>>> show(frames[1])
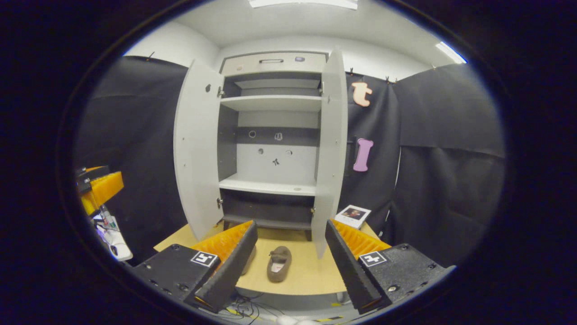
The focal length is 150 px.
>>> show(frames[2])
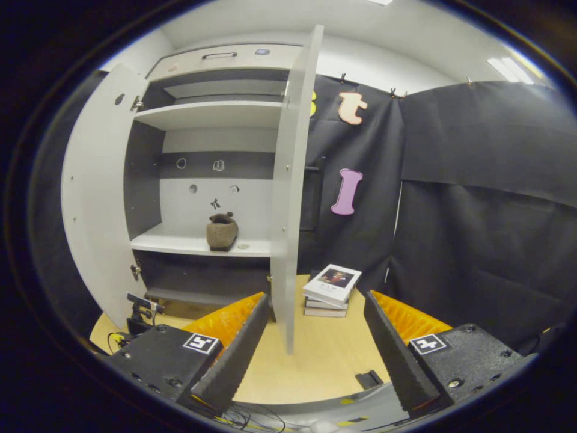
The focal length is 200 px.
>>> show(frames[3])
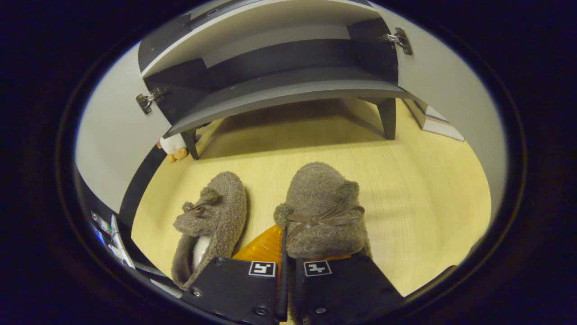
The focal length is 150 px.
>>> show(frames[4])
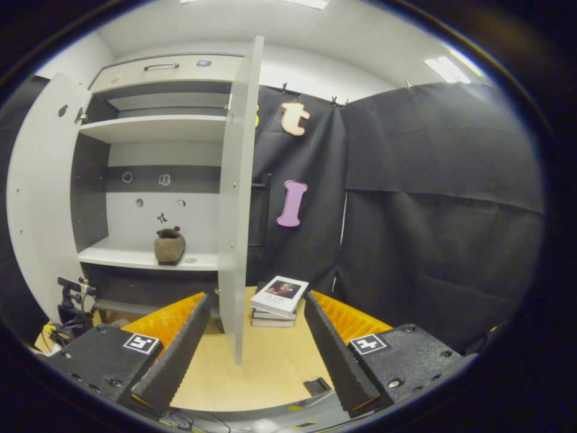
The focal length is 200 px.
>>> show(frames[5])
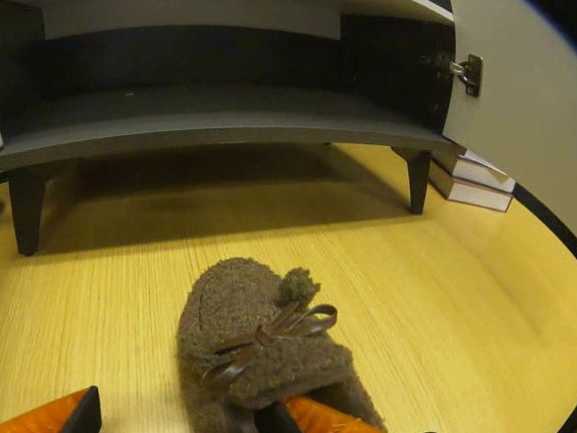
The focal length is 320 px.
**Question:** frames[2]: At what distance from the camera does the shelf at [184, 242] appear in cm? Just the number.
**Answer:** 54.7

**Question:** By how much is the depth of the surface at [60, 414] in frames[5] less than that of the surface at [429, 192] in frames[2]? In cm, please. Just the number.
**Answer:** 79.6

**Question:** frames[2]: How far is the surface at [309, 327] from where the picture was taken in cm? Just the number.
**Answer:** 57.7

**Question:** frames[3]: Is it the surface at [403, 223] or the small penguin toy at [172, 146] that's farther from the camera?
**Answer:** small penguin toy at [172, 146]

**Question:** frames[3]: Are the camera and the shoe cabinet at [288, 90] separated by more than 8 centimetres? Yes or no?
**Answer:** Yes.

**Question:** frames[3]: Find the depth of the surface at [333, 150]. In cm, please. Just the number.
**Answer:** 25.2

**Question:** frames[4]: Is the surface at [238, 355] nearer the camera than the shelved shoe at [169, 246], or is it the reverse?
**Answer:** surface at [238, 355]

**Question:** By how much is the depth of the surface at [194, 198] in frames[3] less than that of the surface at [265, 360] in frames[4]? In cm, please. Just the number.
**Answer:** 19.8

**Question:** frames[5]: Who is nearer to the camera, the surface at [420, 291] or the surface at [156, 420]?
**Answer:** surface at [156, 420]

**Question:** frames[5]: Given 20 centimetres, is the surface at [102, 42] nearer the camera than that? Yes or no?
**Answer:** No.

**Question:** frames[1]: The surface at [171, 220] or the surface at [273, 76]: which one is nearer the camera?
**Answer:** surface at [273, 76]

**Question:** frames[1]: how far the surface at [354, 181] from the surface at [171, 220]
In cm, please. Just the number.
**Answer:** 164.8

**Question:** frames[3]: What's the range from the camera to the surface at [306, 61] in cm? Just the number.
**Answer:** 32.2

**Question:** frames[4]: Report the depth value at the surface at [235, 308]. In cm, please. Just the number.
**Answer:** 26.6

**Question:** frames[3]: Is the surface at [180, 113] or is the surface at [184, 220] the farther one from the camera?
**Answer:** surface at [180, 113]

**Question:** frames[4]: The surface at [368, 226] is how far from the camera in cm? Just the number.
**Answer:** 111.8

